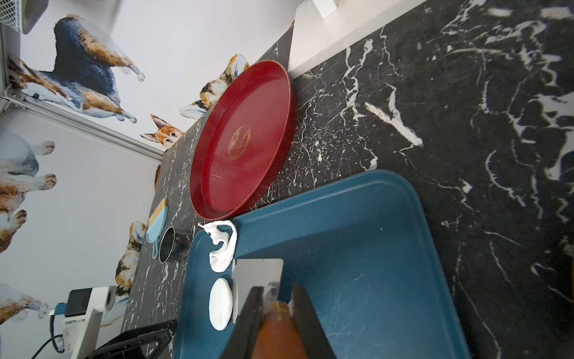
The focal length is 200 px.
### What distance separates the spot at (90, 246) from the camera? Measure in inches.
24.6 inches.

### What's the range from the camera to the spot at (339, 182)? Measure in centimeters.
22.0 centimeters.

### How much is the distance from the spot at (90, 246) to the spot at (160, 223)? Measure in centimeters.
25.6 centimeters.

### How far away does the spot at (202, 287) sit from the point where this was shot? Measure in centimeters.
35.1 centimeters.

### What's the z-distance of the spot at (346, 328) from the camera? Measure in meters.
0.176 meters.

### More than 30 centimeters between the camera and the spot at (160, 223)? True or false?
True.

